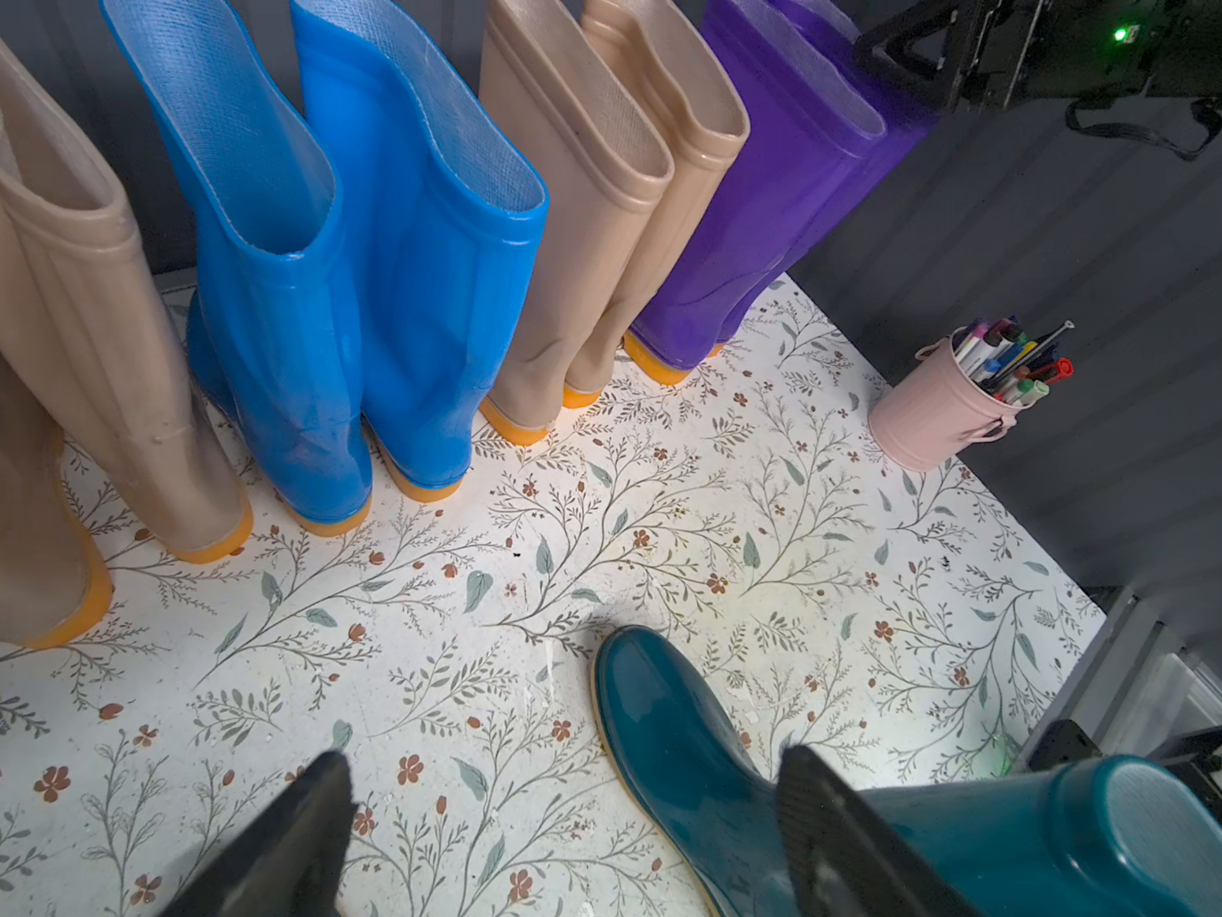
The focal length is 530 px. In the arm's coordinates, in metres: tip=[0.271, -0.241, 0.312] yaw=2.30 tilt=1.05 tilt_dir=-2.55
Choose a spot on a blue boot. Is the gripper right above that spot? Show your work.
Blue boot: pixel (274, 353)
Spot straight below the gripper: (454, 813)
Offset right in the image ≈ -0.104 m
Offset up in the image ≈ 0.151 m
Image right, in the arm's axes = (cos(yaw), sin(yaw)) = (cos(2.30), sin(2.30)) = (-0.666, 0.746)
Image up, in the arm's axes = (-sin(yaw), cos(yaw)) = (-0.746, -0.666)
Move = offset right × image right + offset up × image up = -0.104 × (-0.666, 0.746) + 0.151 × (-0.746, -0.666) = (-0.043, -0.178) m
Goal = tip + move = (0.271, -0.241) + (-0.043, -0.178) = (0.228, -0.419) m
Distance to move = √((-0.043)² + (-0.178)²) = 0.183 m
Lined up (within 0.02 m)? 0.183 ≥ 0.02, so no
